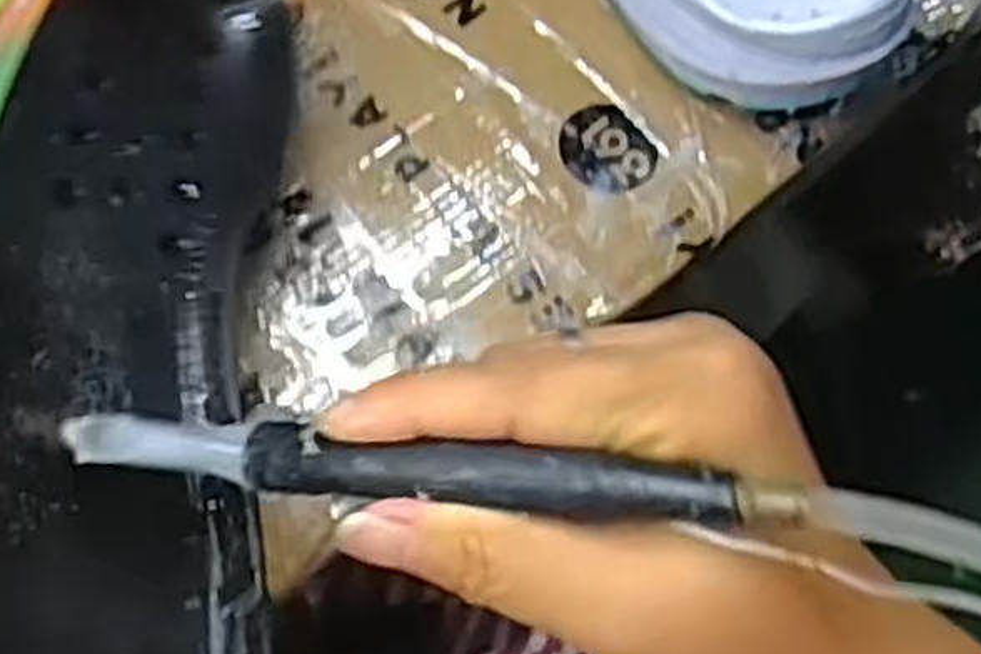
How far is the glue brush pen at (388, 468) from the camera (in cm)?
24.2
